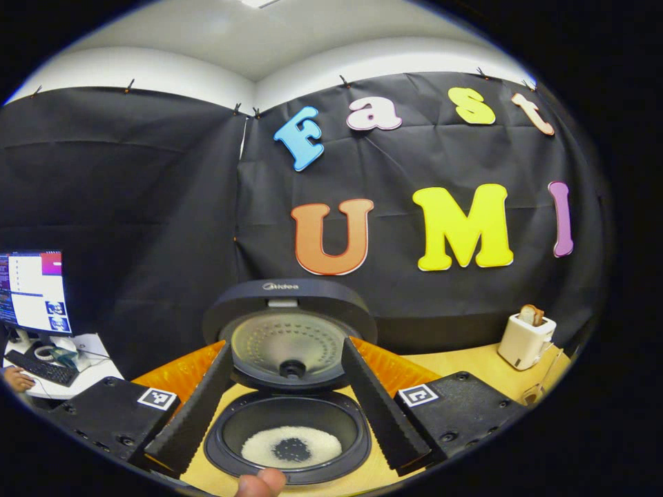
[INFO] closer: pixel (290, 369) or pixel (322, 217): Pixel (290, 369).
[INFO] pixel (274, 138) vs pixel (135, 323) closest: Pixel (135, 323).
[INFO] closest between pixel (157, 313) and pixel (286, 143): Pixel (157, 313).
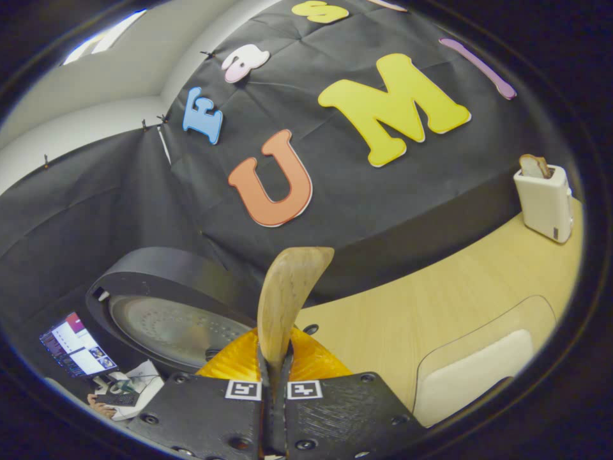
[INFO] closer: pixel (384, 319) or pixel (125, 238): Pixel (384, 319).
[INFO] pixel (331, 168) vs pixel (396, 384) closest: Pixel (396, 384).
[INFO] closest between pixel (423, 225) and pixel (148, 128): Pixel (423, 225).
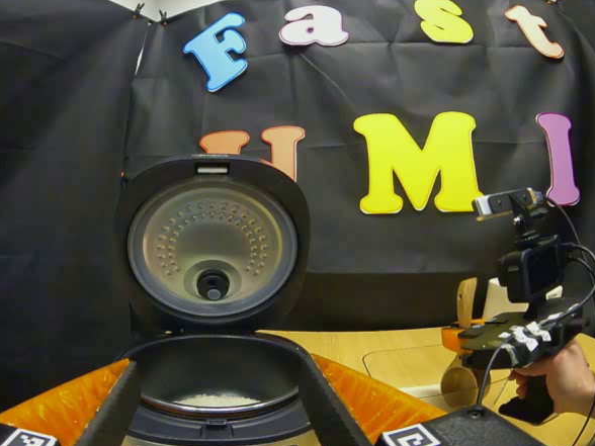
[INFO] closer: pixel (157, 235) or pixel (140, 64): Pixel (157, 235).
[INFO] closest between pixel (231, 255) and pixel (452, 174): Pixel (231, 255).
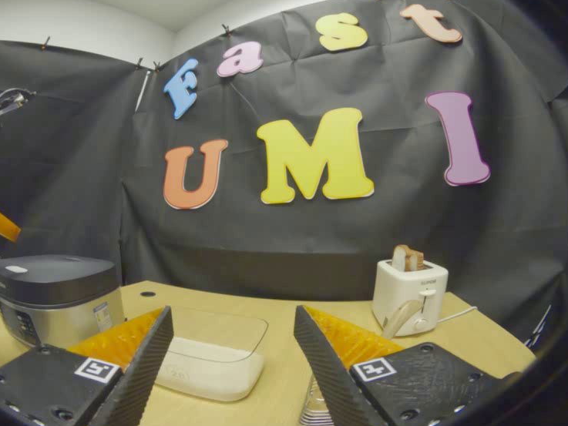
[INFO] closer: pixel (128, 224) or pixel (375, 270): Pixel (375, 270).
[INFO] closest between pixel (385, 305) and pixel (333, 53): Pixel (385, 305).
